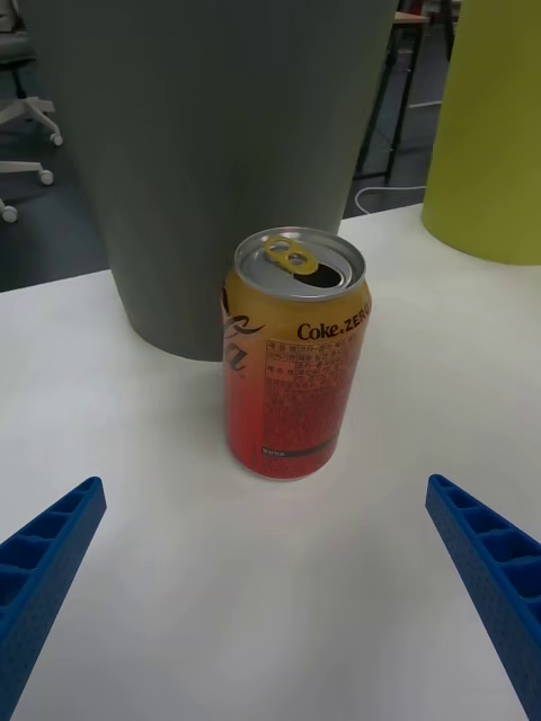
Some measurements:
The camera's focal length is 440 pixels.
Q1. From the camera's point of view, which is nearer: the green bin at [491, 136] or the small red-orange can? Use a full sentence.
A1. Checking the green bin at [491, 136] against the small red-orange can, the one with less depth is the small red-orange can.

Q2. Now find how far the small red-orange can at [295, 356] is from the gray bin at [214, 158]. [inches] No need to be exact. Use a full sentence.
A2. The segment joining the gray bin at [214, 158] and the small red-orange can has a length of 4 inches.

Q3. Does the width of the small red-orange can exceed 3 inches?
A3. nope

Q4. Along the viewing direction, how far away is the gray bin at [214, 158] in inches? No need to be exact. Use a full sentence.
A4. As far as I can tell, the gray bin at [214, 158] is 8 inches from the camera.

